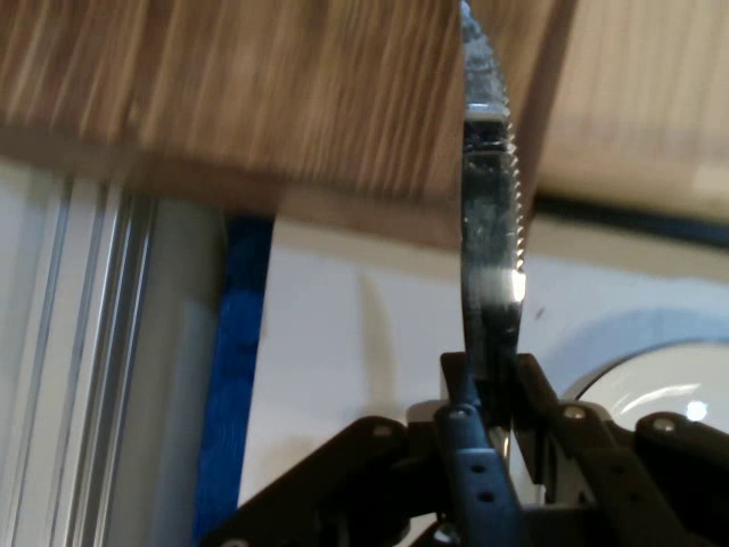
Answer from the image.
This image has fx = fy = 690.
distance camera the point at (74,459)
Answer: About 0.515 metres.
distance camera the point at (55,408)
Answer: About 0.516 metres.
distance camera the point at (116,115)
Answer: About 0.368 metres.
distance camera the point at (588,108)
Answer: About 0.421 metres.
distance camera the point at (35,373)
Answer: About 0.521 metres.
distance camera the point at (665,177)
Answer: About 0.326 metres.
